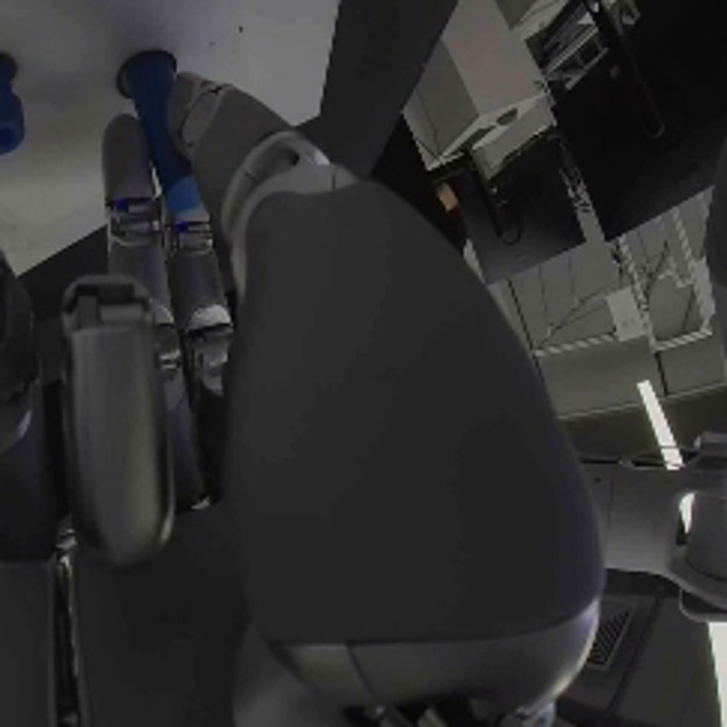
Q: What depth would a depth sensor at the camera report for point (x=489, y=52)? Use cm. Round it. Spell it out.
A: One hundred thirty-seven centimetres
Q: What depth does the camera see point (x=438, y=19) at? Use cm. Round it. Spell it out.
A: Twenty centimetres
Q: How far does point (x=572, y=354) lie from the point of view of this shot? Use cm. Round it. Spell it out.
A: Four hundred six centimetres
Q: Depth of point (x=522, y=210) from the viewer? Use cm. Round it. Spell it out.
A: One hundred sixty-three centimetres
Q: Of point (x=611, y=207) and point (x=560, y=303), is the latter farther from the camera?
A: Yes
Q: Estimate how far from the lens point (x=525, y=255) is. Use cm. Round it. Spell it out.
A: One hundred sixty-eight centimetres
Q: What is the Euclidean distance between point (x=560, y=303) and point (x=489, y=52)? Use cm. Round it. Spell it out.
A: Three hundred five centimetres
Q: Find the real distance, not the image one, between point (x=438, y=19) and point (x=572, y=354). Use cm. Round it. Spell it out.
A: Four hundred forty-two centimetres
